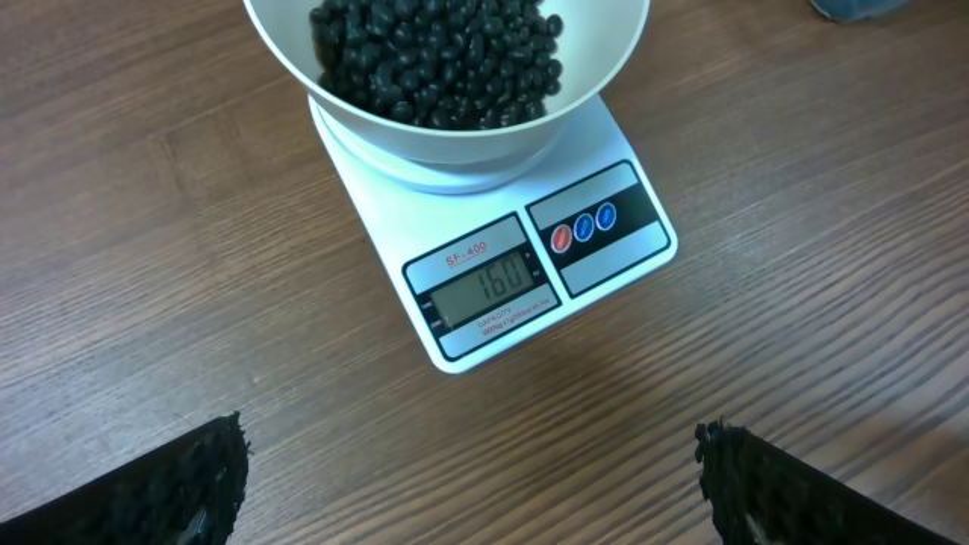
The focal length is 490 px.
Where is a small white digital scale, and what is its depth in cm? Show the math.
Position in the image: (503, 256)
Endpoints: (375, 241), (613, 122)
Span in pixels = √((613 - 375)² + (241 - 122)²) = 266 px
Physical span ≈ 14.8 cm
Distance from the camera = focal length × physical span / span in pixels = 490 × 14.8 / 266 = 27.3 cm
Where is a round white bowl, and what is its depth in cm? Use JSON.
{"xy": [603, 21], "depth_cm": 23.4}
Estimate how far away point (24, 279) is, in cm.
24.8
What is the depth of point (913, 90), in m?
0.336
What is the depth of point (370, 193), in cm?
25.3
